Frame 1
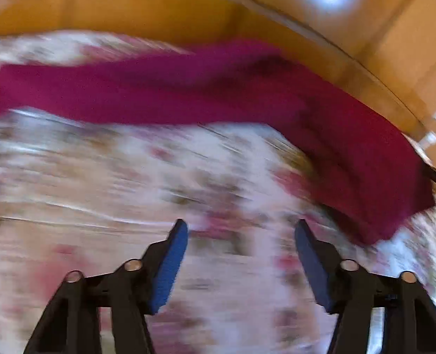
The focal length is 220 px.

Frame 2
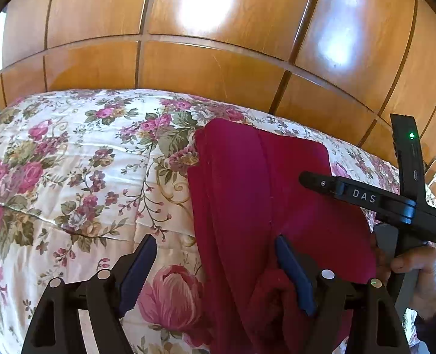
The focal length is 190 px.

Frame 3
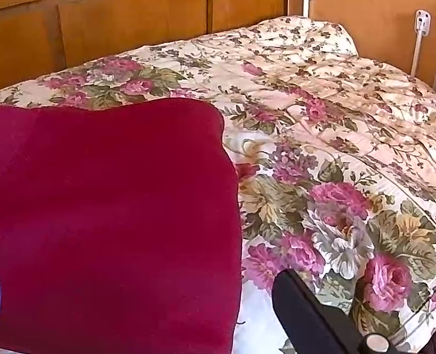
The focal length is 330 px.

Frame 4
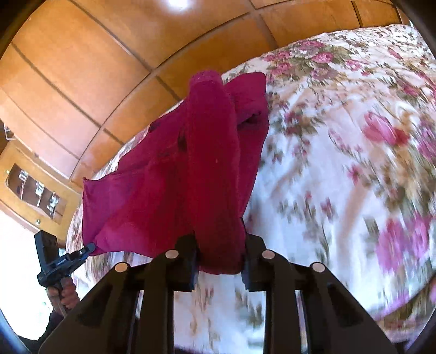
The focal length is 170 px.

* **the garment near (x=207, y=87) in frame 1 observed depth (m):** 0.27
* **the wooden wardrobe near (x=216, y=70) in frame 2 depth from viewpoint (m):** 0.43
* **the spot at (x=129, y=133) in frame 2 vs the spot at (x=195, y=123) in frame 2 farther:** spot at (x=195, y=123) in frame 2
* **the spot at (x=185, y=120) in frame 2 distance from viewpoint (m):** 0.31
